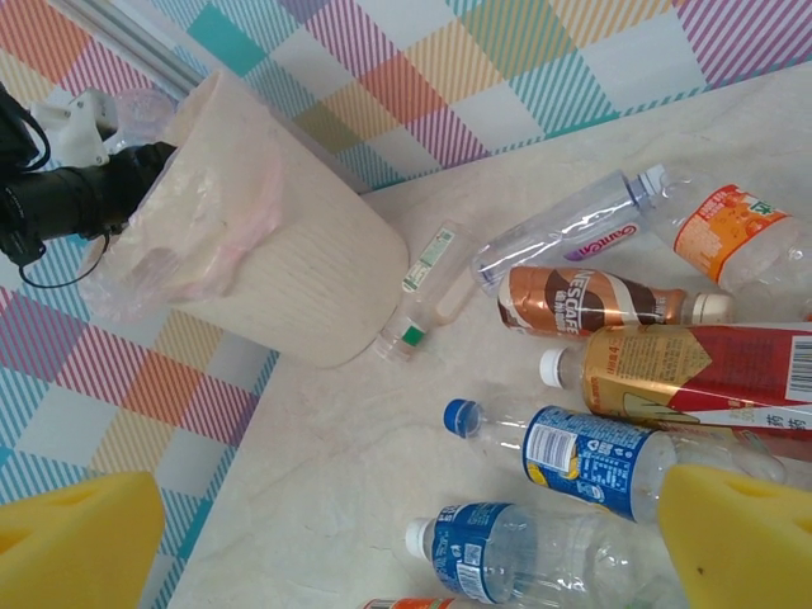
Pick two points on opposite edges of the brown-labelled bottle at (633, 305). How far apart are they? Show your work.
True span ≈ 16.4 cm
Edges: (497, 298), (730, 311)
Apparent span = √((730 − 497)² + (311 − 298)²) = 233 px
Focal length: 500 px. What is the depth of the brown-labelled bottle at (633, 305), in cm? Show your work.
Distance = focal length × true span ÷ apparent span = 500 × 16.4 ÷ 233 = 35.2 cm
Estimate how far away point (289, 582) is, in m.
0.52
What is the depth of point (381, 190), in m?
0.80
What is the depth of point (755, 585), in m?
0.07
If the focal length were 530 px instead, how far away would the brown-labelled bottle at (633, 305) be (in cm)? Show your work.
Distance = focal length × true span ÷ apparent span = 530 × 16.4 ÷ 233 = 37.3 cm
